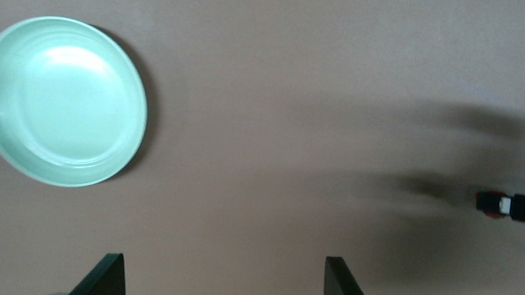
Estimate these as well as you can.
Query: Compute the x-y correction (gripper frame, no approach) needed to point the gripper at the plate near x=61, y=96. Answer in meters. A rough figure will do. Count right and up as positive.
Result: (-0.22, 0.10)
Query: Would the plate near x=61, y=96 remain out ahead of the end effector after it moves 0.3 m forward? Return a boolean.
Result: false
